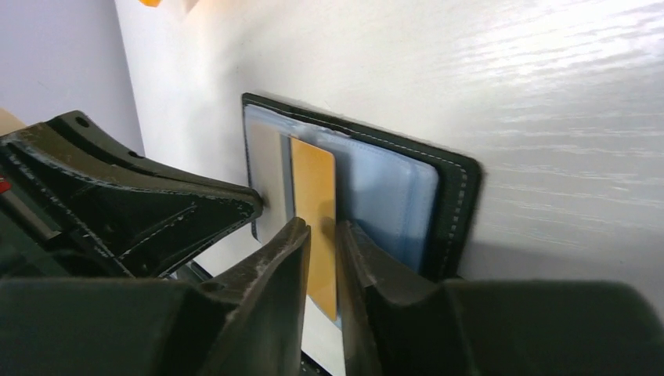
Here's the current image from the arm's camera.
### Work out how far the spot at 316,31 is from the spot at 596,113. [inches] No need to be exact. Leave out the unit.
4

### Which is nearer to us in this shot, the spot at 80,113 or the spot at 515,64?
spot at 515,64

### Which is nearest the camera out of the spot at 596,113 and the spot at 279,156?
spot at 596,113

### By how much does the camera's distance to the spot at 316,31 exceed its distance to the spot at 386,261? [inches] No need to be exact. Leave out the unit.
2

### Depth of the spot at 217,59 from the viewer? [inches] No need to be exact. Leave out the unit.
10

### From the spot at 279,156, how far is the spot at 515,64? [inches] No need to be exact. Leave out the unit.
5

